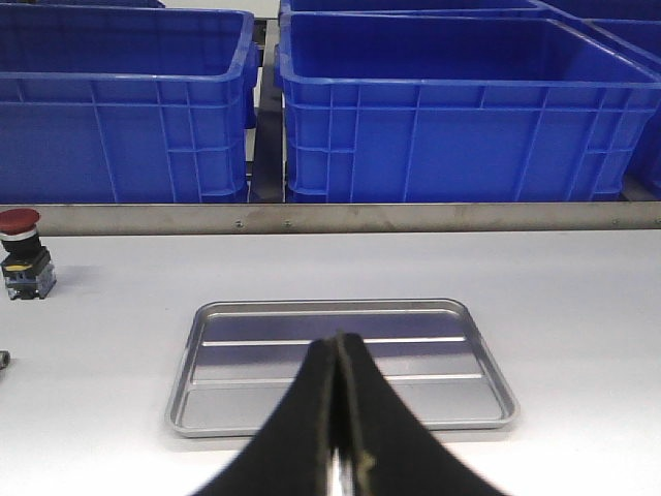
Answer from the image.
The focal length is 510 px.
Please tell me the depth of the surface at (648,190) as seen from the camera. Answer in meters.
Roughly 0.662 meters
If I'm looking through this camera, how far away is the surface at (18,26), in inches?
Roughly 29.4 inches
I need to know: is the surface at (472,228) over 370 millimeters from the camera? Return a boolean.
True
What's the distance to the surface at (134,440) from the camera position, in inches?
Roughly 12.9 inches
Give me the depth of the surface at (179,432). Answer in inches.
Roughly 12.9 inches
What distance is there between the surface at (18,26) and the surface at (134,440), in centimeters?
Roughly 68.9 centimeters
